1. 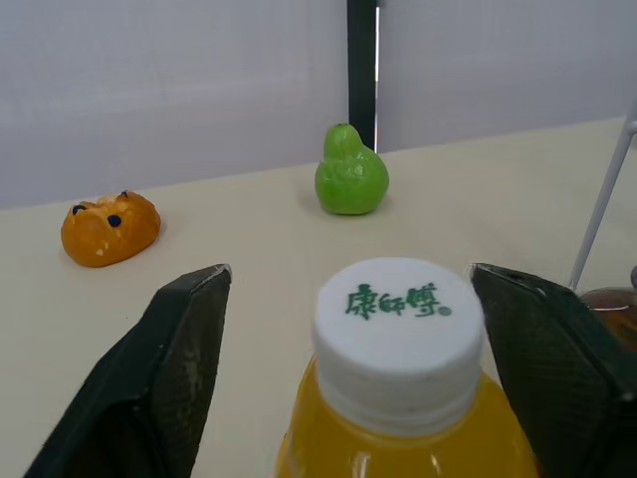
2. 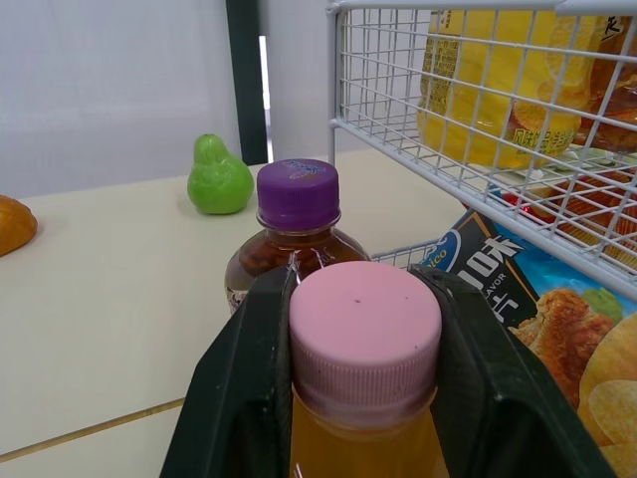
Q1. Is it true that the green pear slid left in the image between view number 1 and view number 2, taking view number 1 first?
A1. yes

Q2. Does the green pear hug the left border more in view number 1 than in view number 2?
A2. no

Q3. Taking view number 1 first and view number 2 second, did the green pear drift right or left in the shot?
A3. left

